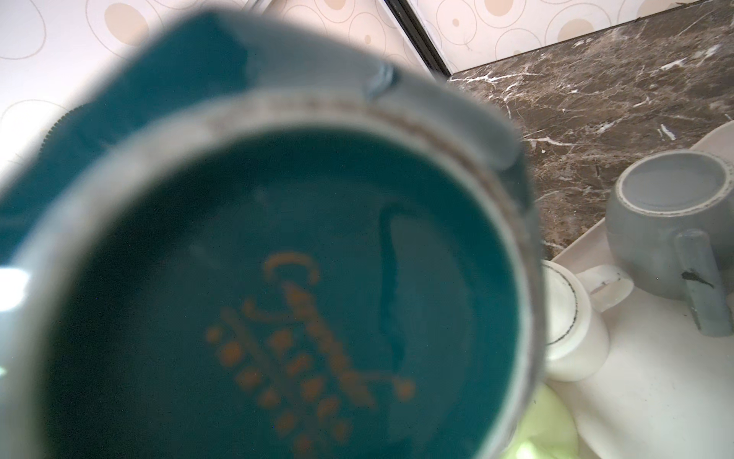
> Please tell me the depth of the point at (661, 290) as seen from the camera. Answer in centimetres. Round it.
21
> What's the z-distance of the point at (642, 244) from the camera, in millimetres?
187
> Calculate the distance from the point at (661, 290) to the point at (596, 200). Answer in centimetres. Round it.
12
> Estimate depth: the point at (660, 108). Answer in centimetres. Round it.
30
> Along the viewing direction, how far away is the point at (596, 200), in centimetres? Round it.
30
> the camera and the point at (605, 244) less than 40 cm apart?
Yes.
